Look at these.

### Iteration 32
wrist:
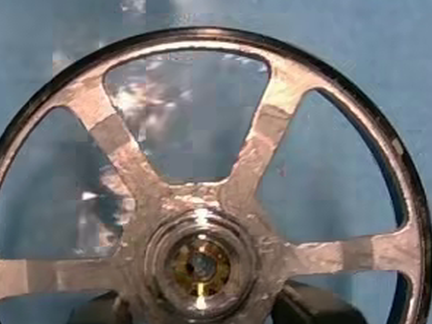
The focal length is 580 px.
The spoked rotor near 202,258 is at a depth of 4 inches.

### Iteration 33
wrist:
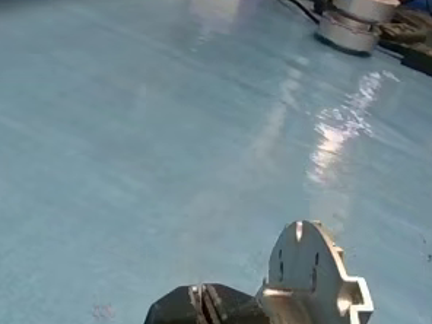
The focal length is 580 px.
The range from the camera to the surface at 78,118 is 17 inches.

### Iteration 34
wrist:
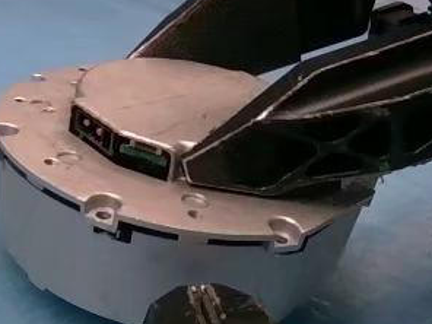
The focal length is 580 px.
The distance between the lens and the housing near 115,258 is 4 inches.
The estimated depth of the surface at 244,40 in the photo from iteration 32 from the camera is 4 inches.
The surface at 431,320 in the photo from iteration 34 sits 6 inches from the camera.

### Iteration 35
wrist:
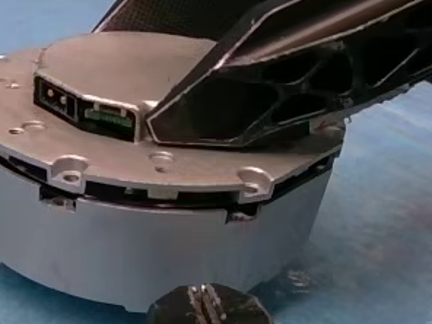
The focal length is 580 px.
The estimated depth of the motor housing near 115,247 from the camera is 4 inches.
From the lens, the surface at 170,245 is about 4 inches away.
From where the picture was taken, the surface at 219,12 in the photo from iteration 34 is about 6 inches away.
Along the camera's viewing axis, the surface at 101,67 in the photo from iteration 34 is 6 inches out.
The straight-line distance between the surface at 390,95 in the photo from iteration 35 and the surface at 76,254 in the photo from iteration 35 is 3 inches.
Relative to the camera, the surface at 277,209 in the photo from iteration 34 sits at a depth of 5 inches.
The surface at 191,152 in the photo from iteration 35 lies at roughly 5 inches from the camera.
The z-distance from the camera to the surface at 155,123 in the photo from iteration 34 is 5 inches.
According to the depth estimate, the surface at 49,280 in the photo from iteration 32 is 4 inches from the camera.
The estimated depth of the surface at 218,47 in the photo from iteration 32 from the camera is 4 inches.
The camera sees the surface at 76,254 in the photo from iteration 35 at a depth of 4 inches.
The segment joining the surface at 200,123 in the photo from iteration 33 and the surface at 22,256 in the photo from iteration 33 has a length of 10 inches.
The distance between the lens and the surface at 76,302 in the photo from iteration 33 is 11 inches.
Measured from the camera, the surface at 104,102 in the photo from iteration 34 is 5 inches away.
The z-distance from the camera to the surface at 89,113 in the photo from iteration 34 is 5 inches.
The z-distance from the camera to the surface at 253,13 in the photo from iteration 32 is 7 inches.
